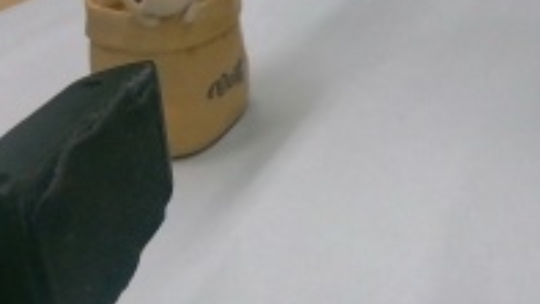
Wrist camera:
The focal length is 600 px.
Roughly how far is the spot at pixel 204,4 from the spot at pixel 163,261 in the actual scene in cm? 11.8cm
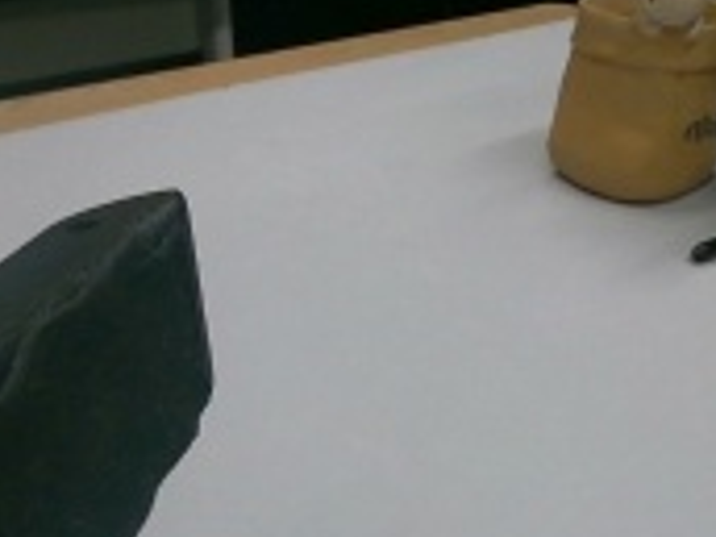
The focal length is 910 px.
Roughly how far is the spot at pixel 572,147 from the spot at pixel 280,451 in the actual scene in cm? 20.6cm
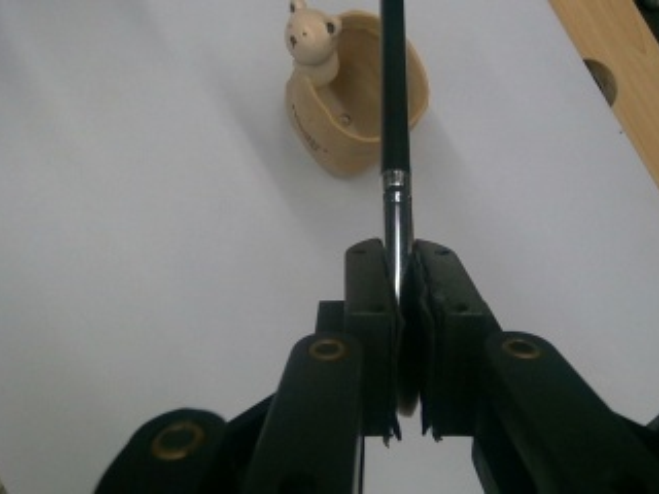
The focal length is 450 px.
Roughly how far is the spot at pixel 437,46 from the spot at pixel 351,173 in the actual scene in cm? 13.2cm
